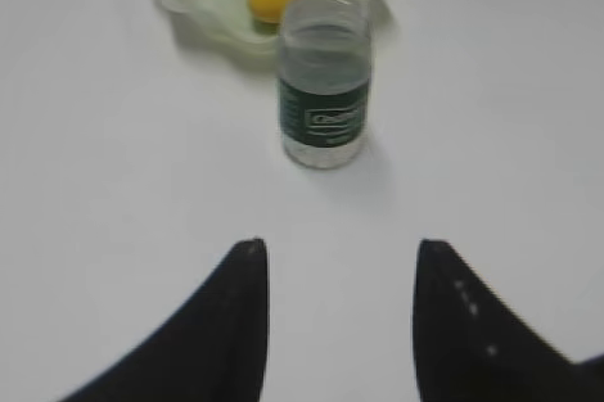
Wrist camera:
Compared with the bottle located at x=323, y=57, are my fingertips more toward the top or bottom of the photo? The fingertips are closer to the bottom edge than the bottle located at x=323, y=57.
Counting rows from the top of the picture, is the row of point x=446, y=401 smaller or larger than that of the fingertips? The row number is larger for point x=446, y=401.
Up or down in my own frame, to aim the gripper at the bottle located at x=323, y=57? To aim directly at the bottle located at x=323, y=57, the end effector must shift, in its own frame, down.
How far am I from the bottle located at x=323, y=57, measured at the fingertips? The gap from the gripper tips to the bottle located at x=323, y=57 is around 10.3 inches.
